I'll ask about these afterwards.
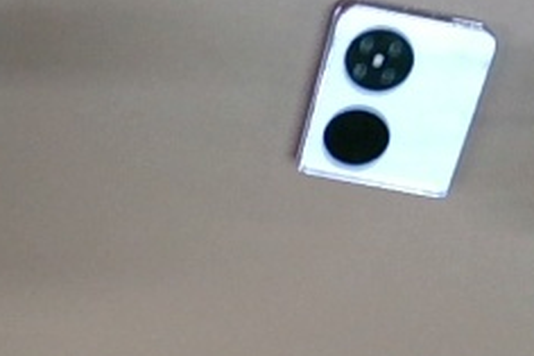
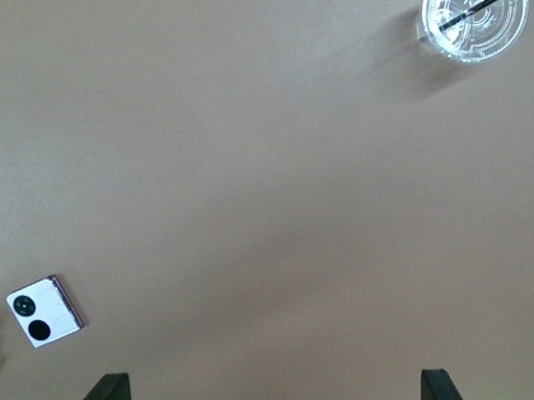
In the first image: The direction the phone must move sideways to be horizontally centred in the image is left.
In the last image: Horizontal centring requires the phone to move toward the right.
